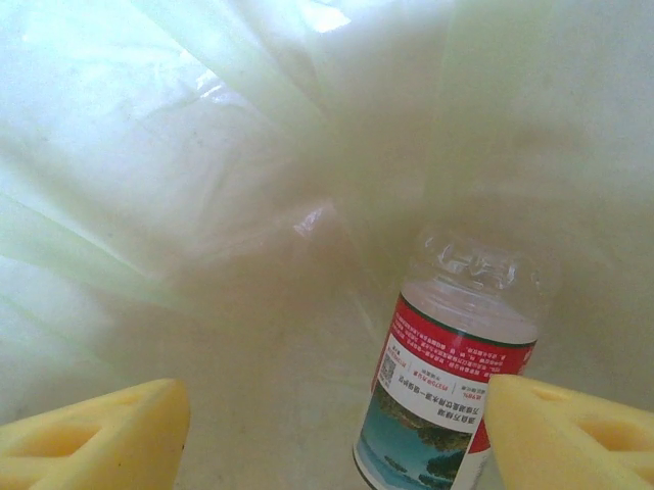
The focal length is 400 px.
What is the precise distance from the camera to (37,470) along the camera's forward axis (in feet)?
0.19

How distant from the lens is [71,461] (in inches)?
2.32

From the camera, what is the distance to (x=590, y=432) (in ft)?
0.23

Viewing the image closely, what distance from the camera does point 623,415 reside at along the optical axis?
0.231 feet

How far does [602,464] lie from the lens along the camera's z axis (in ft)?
0.18

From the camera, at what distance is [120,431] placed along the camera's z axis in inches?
2.65

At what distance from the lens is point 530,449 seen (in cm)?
7.3

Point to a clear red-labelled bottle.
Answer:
(450, 378)

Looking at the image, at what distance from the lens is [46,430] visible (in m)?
0.07
